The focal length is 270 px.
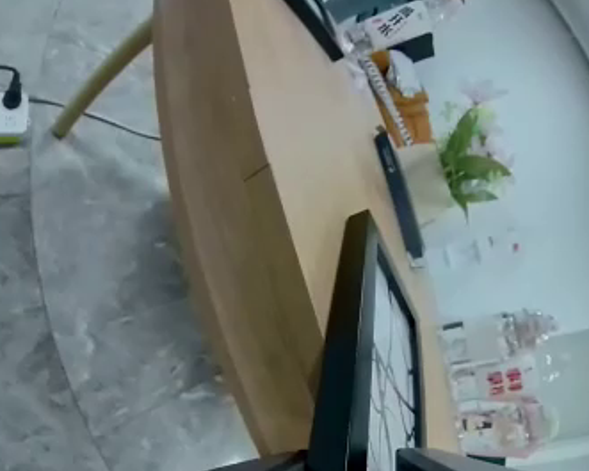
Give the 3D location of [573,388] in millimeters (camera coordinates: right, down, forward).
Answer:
(3116, 1492, 1670)

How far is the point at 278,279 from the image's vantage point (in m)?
0.109

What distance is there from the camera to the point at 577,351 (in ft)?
5.669

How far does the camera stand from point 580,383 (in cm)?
163.4

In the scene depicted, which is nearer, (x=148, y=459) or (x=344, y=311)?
(x=344, y=311)

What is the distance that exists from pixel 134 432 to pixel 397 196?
55.3 cm

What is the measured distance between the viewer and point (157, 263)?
55.0cm

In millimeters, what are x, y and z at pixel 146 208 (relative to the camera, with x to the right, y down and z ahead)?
(-316, -69, 584)

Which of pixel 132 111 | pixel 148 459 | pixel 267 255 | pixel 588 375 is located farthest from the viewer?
pixel 588 375

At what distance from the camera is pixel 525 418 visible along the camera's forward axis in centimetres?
27.5

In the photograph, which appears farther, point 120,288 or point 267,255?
point 120,288

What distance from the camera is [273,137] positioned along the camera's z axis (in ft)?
0.413

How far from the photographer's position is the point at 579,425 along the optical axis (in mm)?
1519

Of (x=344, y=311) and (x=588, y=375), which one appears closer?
(x=344, y=311)

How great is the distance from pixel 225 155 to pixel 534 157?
3280 millimetres

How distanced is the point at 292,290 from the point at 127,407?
0.461m

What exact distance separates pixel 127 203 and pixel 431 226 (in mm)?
2796

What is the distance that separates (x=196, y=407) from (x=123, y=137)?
1.989 feet

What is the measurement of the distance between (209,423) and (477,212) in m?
2.950

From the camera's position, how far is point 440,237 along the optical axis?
264.5 cm

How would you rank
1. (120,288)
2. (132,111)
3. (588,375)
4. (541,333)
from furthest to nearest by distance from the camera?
(588,375) > (132,111) > (120,288) > (541,333)

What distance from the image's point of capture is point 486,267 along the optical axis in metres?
2.359

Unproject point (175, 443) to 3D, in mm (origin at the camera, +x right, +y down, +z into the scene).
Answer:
(-241, 357, 389)
